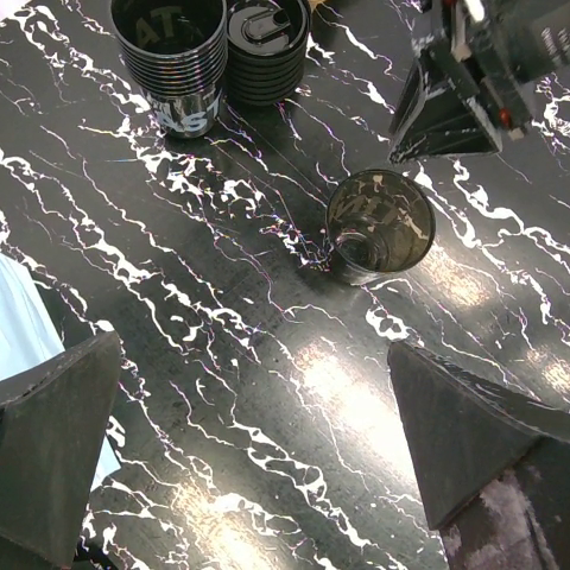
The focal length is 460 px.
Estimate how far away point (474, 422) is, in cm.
9.3
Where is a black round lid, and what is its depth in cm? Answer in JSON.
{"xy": [265, 26], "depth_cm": 42.9}
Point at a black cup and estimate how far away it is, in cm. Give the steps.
Pixel: (172, 40)
Endpoints: (128, 68), (223, 68)
Apparent size = 223 − 128 = 95 px
Real size ≈ 7.8 cm
Distance from the camera = focal length × real size ÷ apparent size = 460 × 7.8 ÷ 95 = 37.8 cm
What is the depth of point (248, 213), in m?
0.47
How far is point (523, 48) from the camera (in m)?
0.24
